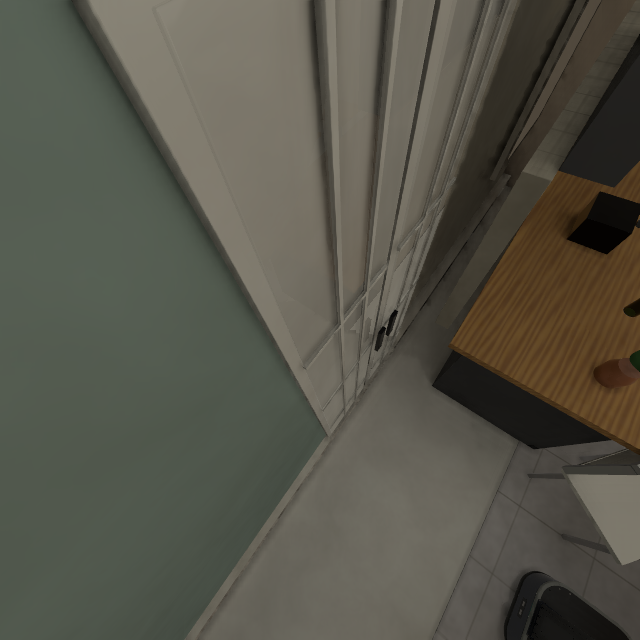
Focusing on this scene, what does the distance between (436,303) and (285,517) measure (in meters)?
2.165

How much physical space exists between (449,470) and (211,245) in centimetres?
237.3

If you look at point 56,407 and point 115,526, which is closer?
point 56,407

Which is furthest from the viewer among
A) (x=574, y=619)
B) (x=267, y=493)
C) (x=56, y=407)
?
(x=574, y=619)

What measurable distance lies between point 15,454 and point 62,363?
10.1 centimetres

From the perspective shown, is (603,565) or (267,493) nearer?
(267,493)

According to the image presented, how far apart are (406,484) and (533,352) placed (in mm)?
1255

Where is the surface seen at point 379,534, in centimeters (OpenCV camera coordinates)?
(40.3, 145.2, 196.3)

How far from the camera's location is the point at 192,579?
3.544ft

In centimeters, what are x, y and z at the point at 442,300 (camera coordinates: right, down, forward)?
(116.0, -18.5, 274.5)

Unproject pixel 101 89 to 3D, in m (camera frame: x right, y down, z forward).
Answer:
(-0.144, -0.152, 0.192)

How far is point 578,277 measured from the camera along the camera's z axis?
1.726 m

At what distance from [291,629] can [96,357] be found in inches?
94.09

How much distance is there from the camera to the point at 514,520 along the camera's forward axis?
6.320 ft

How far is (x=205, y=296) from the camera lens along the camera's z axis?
37.0 cm

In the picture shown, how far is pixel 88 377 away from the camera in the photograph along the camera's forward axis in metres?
0.294

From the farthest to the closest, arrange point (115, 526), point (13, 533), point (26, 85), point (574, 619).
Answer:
point (574, 619)
point (115, 526)
point (13, 533)
point (26, 85)

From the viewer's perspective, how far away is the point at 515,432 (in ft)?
6.832

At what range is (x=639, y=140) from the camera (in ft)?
2.233

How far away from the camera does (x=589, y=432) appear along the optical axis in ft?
5.083

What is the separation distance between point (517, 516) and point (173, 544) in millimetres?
2202

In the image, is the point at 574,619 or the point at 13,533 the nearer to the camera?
the point at 13,533

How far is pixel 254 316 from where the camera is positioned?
0.489 m
